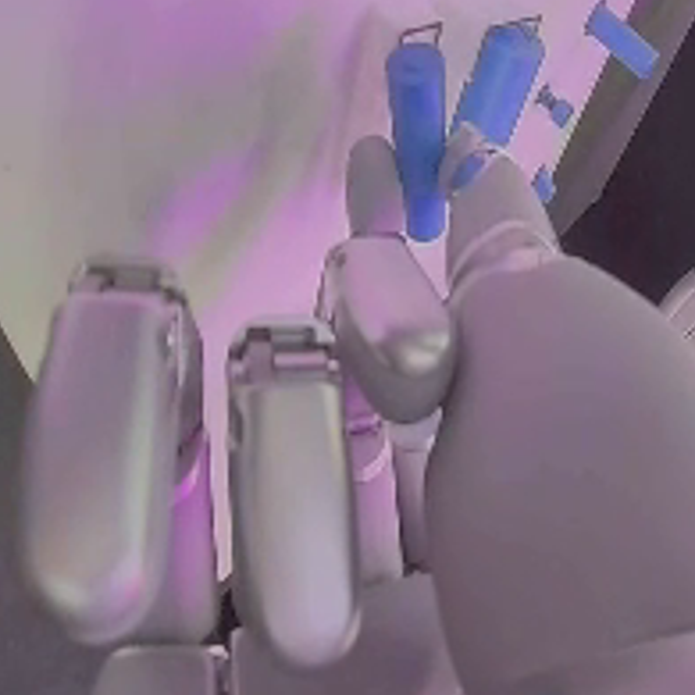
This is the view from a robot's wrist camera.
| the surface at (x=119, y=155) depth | 10 cm |
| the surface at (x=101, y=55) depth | 8 cm |
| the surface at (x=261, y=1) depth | 10 cm |
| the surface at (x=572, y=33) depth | 21 cm |
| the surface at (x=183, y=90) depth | 10 cm |
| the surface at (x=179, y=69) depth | 9 cm |
